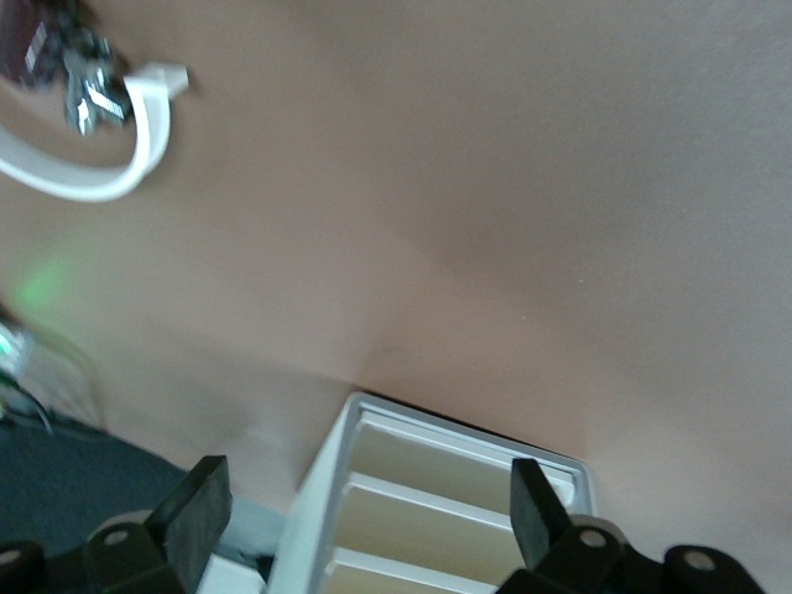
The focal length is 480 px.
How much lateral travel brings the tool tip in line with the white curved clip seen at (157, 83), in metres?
Left: 0.126 m
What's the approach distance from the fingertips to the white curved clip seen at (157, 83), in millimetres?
119 mm
